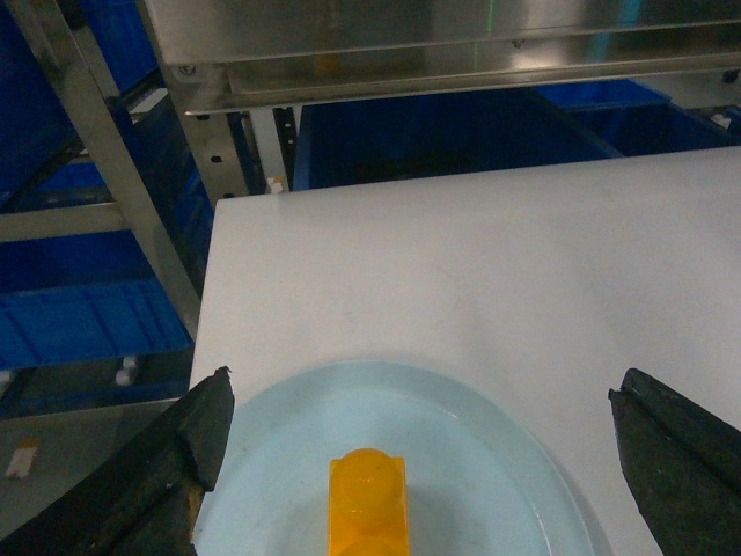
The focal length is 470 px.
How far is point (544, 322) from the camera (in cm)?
28.8
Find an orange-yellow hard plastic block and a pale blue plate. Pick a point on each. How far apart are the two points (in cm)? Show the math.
Orange-yellow hard plastic block: at (368, 524), depth ≈ 16.6 cm
Pale blue plate: at (488, 491), depth ≈ 21.6 cm
Gap in the image plane ≈ 5.5 cm
Depth gap = 21.6 − 16.6 = 5.0 cm
Distance = √(gap in the image plane² + depth gap²) = √(5.5² + 5.0²) = 7.4 cm
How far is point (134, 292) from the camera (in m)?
0.743
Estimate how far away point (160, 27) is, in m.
0.274
